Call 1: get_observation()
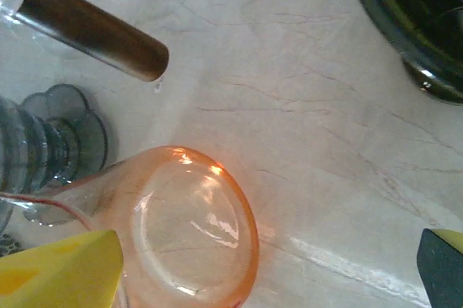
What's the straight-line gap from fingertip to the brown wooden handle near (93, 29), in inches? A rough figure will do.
5
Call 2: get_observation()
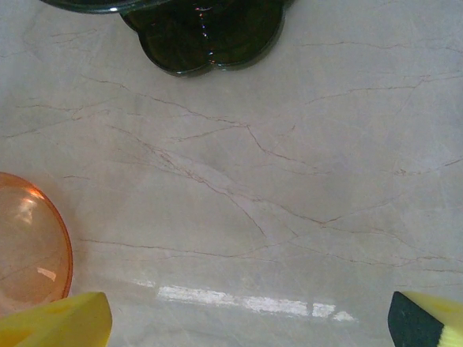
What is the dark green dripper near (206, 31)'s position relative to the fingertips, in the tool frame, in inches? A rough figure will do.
left by 1; up by 3; forward by 4
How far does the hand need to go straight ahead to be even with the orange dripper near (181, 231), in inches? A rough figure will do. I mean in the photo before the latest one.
3
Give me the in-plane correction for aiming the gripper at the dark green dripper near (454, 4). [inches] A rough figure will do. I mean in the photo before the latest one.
right by 3; up by 2
